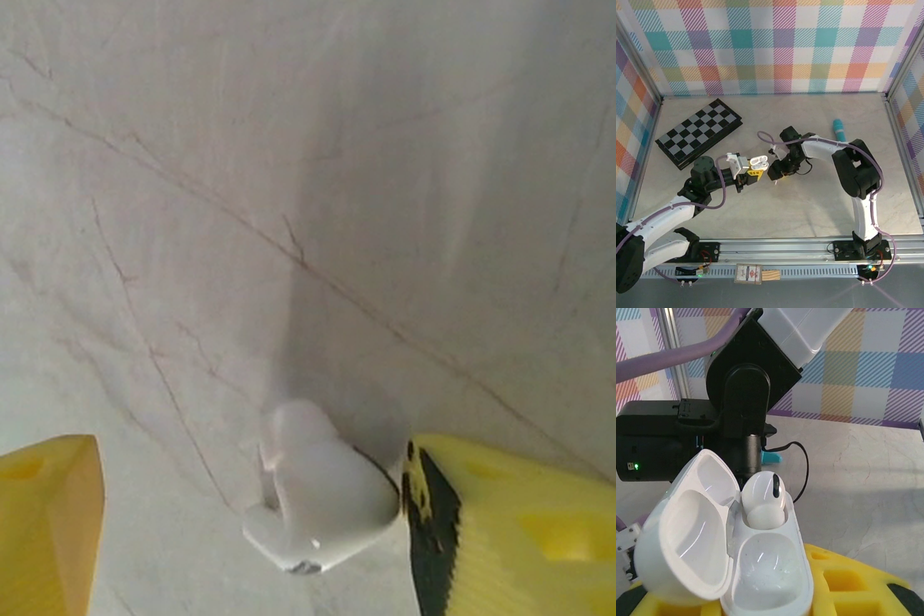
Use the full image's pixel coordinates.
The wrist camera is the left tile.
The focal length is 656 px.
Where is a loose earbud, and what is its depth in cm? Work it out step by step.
Position in the image: (320, 492)
Edge pixels: (258, 450), (362, 549)
Size in the image = sqrt((362 - 258)^2 + (549 - 450)^2) = 144 px
True size ≈ 2.2 cm
Depth = focal length * true size / size in the image = 656 * 2.2 / 144 = 10.0 cm
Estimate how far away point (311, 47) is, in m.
0.089
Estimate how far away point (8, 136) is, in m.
0.133
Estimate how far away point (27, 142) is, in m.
0.130
